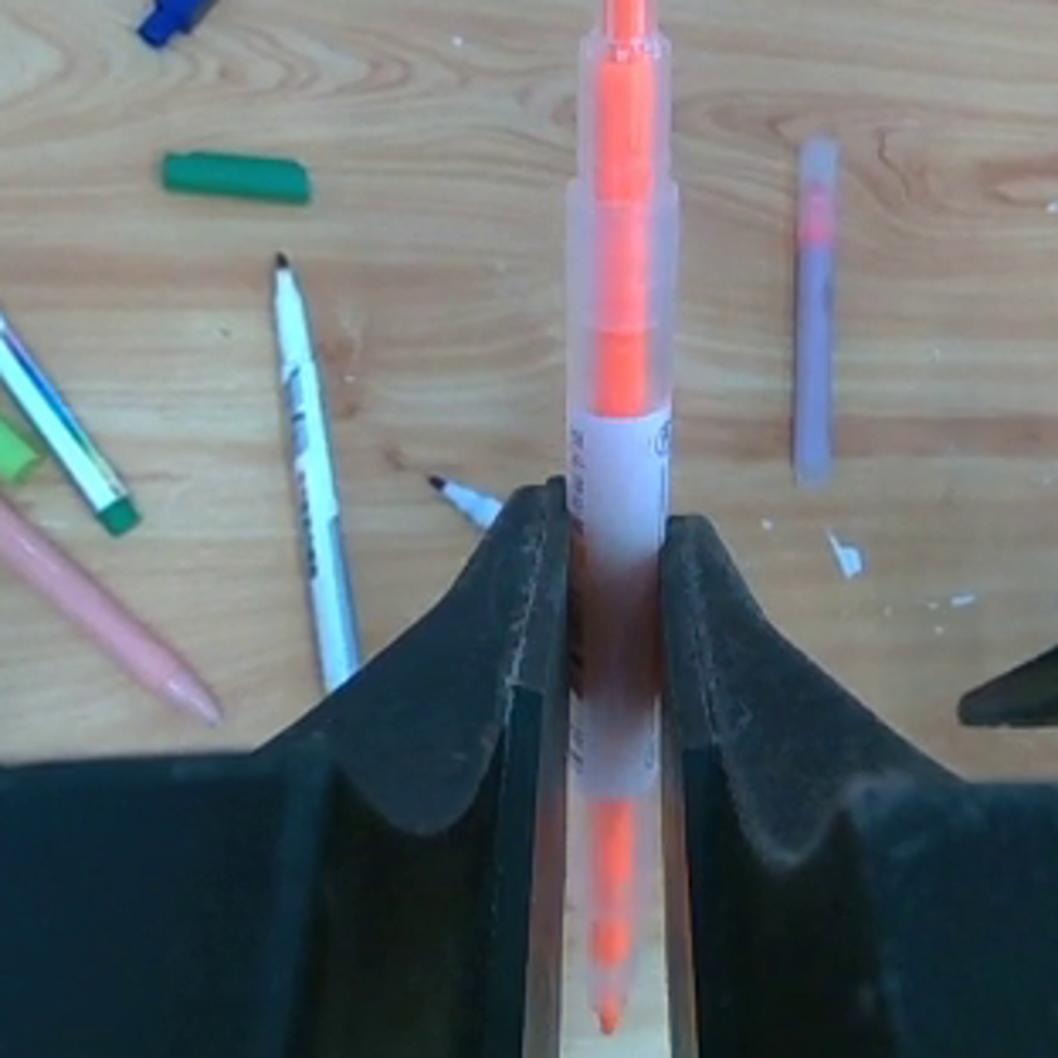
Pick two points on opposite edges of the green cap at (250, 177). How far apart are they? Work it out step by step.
True size ≈ 4.0 cm
Endpoints: (164, 168), (306, 183)
Size in pixels = sqrt((306 - 164)^2 + (183 - 168)^2) = 143 px
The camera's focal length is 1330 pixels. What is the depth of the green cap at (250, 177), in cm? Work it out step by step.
Distance from the camera = focal length * true size / size in pixels = 1330 * 4.0 / 143 = 37.2 cm
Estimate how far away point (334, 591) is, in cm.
36.2
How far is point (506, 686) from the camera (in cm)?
9.2
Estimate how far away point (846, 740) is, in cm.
8.2
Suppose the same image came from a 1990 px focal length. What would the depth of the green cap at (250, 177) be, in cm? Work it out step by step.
Distance from the camera = focal length * true size / size in pixels = 1990 * 4.0 / 143 = 55.7 cm
